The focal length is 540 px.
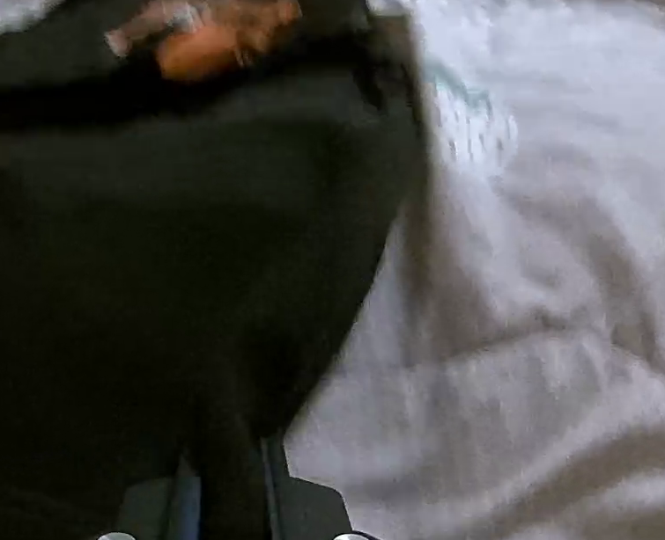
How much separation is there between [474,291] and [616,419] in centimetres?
5.8

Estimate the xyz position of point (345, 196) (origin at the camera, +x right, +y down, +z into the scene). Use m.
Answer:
(0.005, -0.024, 0.180)

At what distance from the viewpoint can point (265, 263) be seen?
166mm

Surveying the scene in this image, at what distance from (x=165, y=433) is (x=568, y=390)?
113 millimetres

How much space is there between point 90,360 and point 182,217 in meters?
0.060

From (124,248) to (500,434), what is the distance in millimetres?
137

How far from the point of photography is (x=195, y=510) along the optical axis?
86 millimetres

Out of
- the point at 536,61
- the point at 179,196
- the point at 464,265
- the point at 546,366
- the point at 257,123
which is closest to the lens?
the point at 546,366

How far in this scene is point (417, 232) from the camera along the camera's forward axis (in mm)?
176

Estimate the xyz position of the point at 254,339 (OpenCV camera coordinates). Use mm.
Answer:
(-21, 19, 148)

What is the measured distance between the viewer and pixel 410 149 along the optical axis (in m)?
0.198

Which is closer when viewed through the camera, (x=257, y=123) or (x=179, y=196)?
(x=179, y=196)

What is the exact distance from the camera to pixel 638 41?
0.255 m

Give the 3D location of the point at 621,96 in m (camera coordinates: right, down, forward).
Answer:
(0.141, -0.083, 0.223)

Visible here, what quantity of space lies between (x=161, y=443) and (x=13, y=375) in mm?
64

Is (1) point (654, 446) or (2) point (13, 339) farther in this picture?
(2) point (13, 339)

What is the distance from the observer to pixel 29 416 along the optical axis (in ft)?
0.485

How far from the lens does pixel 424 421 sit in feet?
0.467

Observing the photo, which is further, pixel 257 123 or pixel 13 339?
pixel 257 123

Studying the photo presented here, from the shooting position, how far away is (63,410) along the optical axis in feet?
0.485

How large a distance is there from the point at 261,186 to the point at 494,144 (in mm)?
94

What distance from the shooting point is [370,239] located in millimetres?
170

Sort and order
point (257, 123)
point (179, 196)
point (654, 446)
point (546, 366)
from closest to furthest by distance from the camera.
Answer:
1. point (654, 446)
2. point (546, 366)
3. point (179, 196)
4. point (257, 123)
